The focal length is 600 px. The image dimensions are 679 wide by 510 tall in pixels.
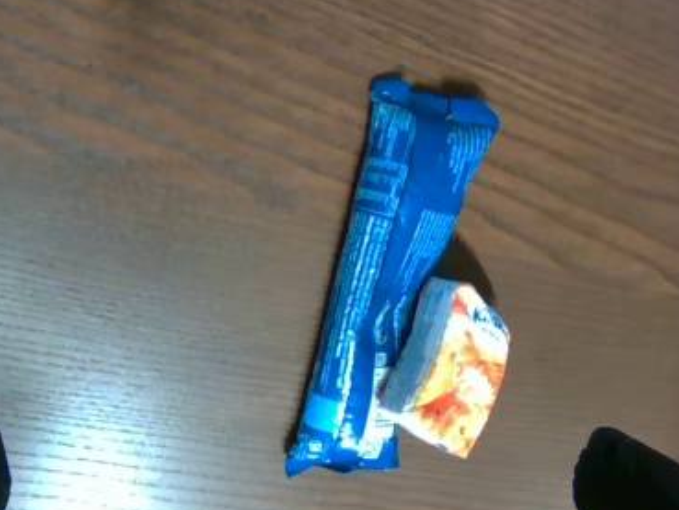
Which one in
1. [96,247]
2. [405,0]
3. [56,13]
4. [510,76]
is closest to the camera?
[56,13]

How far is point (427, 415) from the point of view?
11.03 inches

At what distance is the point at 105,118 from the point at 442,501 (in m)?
0.282

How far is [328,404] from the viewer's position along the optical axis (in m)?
0.284

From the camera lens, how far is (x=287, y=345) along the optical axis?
0.300m

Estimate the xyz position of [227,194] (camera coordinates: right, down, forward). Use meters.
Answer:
(-0.052, -0.028, 0.271)

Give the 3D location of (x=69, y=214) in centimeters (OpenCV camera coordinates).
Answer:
(-11.7, -1.8, 24.9)

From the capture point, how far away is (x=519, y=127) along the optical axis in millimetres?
318

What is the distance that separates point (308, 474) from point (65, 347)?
14.5 cm

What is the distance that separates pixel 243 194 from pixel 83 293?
85 mm

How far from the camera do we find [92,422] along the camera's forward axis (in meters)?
0.274

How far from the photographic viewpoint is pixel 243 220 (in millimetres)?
277

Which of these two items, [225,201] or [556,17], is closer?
[225,201]

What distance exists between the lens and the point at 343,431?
0.285 m

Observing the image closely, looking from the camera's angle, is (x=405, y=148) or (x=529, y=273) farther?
(x=529, y=273)

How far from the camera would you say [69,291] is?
257 mm

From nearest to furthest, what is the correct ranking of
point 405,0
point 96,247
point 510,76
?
point 96,247, point 405,0, point 510,76

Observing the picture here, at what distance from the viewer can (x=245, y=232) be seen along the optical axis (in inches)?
10.98

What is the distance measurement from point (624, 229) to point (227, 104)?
0.786 ft

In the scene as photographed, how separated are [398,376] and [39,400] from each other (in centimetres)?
16.6

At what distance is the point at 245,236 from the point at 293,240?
24 millimetres

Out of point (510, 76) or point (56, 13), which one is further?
point (510, 76)

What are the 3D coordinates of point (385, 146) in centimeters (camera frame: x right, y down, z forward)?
(2.0, -5.0, 27.6)
